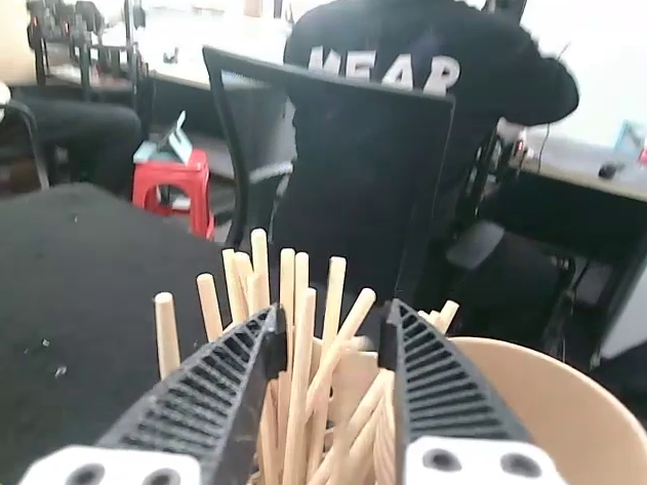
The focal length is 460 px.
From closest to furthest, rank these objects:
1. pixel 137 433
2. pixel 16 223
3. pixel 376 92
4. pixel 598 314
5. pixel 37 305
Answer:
1. pixel 137 433
2. pixel 37 305
3. pixel 16 223
4. pixel 376 92
5. pixel 598 314

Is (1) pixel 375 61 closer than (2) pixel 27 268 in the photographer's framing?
No

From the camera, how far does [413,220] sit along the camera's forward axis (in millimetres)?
685

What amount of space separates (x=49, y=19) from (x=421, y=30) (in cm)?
133.4

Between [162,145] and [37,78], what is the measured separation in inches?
20.09

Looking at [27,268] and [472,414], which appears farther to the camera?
[27,268]

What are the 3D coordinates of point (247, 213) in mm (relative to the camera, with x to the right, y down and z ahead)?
(-136, -52, 832)

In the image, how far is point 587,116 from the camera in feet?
4.903

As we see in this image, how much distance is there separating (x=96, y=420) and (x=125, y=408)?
0.061ft

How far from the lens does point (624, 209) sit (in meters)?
1.191

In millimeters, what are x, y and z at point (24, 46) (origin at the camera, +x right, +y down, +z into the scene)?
(-941, -616, 1443)

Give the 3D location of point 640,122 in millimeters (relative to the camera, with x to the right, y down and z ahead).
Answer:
(968, -367, 1428)

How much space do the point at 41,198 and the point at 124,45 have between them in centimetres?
123.4

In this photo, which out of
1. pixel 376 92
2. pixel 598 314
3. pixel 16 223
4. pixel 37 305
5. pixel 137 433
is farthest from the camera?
pixel 598 314

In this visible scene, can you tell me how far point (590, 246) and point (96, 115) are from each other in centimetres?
146.7

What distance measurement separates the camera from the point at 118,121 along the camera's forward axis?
143.7cm

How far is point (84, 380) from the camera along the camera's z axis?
13.15 inches

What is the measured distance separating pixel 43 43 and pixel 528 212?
5.099 feet

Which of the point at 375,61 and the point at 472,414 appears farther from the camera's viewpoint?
the point at 375,61

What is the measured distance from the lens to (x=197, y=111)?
1.727m

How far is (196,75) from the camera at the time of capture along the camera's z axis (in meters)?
1.638

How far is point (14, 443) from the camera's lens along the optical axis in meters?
0.287

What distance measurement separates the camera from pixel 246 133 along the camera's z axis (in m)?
0.784
